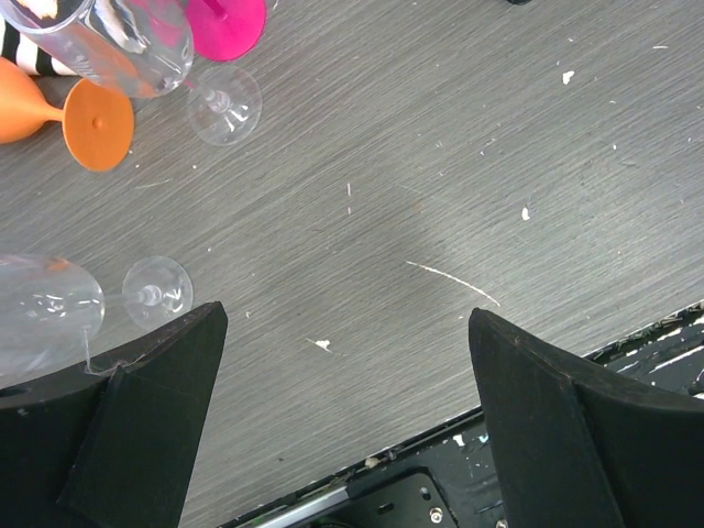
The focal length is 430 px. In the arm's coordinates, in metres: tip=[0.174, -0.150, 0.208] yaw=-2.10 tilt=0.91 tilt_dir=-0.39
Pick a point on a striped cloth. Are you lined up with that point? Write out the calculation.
Striped cloth: pixel (20, 50)
Spot straight below the gripper: (392, 291)
Gap right in the image ≈ -0.338 m
Gap up in the image ≈ 0.214 m
Image right, in the arm's axes = (cos(yaw), sin(yaw)) = (cos(-2.10), sin(-2.10)) = (-0.505, -0.863)
Image up, in the arm's axes = (-sin(yaw), cos(yaw)) = (0.863, -0.505)
Move = gap right × image right + gap up × image up = -0.338 × (-0.505, -0.863) + 0.214 × (0.863, -0.505) = (0.355, 0.184) m
Goal = tip + move = (0.174, -0.150) + (0.355, 0.184) = (0.529, 0.034) m
Distance to move = √(0.355² + 0.184²) = 0.400 m
Lined up (within 0.02 m)? 0.400 ≥ 0.02, so no
